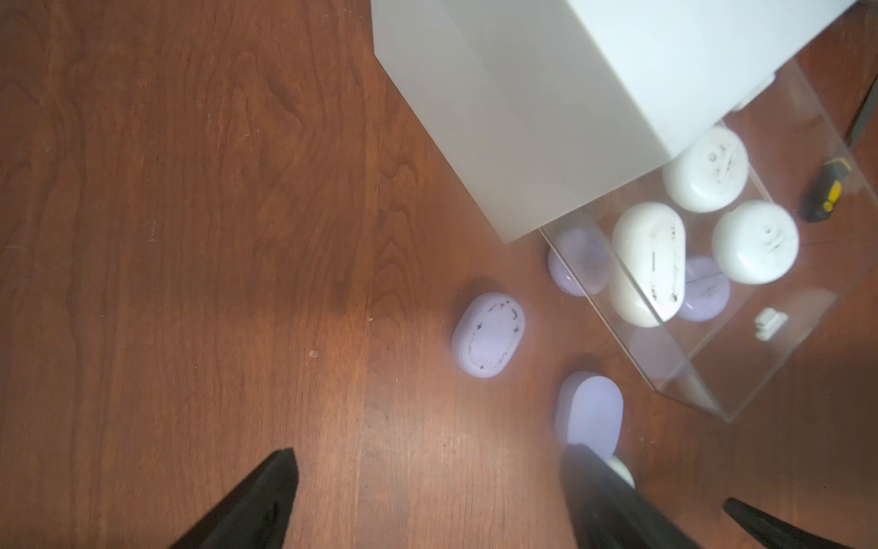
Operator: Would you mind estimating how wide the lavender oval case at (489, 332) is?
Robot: 1.6 inches
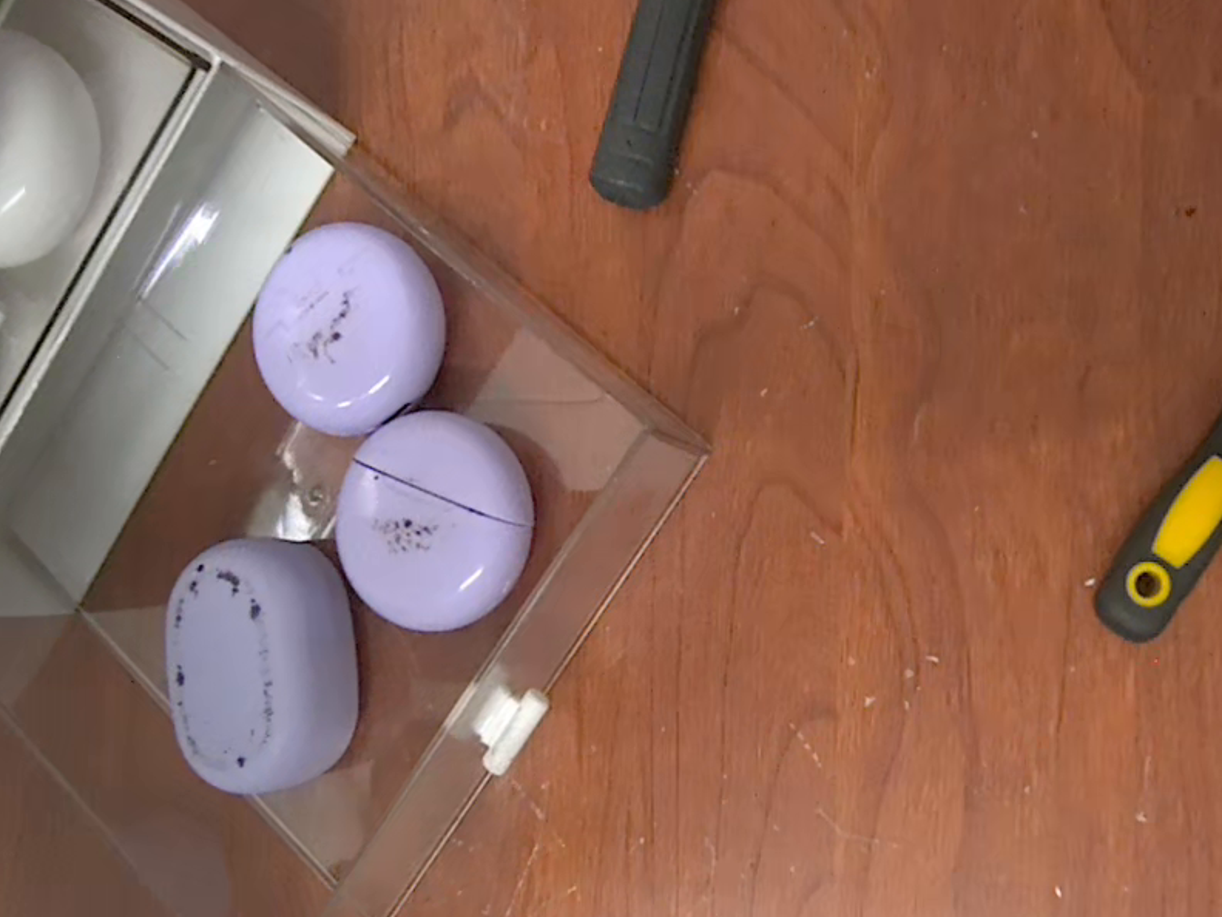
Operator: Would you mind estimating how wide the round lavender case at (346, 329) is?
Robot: 1.9 inches
